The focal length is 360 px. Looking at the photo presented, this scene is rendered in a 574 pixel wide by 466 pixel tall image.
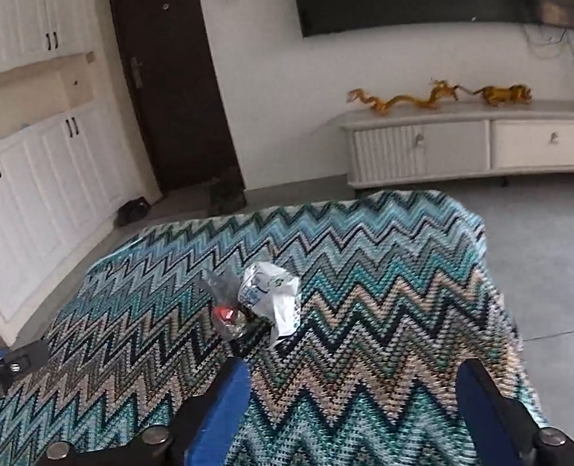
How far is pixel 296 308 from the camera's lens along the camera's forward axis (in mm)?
333

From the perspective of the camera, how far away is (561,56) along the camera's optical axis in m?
1.239

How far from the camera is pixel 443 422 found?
0.648 ft

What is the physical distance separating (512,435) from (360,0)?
168.9 cm

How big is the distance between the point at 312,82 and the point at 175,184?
60.95 inches

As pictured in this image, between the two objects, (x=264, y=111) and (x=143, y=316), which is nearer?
(x=143, y=316)

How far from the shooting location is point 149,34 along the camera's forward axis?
2.209 m

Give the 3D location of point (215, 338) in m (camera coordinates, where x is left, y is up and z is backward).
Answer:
(0.074, -0.103, -0.344)

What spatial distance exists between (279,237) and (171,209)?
202.3cm

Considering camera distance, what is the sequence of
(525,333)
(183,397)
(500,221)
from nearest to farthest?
(183,397)
(525,333)
(500,221)

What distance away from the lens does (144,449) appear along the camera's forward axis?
0.069m

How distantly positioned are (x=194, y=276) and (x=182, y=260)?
61mm

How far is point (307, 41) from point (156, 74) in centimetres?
137.5

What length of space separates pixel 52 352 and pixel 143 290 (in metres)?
0.165

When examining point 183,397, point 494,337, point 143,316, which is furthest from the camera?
point 143,316

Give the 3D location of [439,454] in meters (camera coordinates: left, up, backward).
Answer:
(-0.091, -0.139, -0.178)

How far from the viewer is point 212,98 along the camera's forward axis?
2.339 metres

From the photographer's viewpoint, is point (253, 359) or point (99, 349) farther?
point (99, 349)

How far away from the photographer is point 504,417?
0.066 m

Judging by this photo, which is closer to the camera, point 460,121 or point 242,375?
point 242,375

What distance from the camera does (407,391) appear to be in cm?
23.1

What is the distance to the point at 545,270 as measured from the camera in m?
0.915

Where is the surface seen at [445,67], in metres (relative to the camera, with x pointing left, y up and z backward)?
(-0.689, 0.787, -1.417)
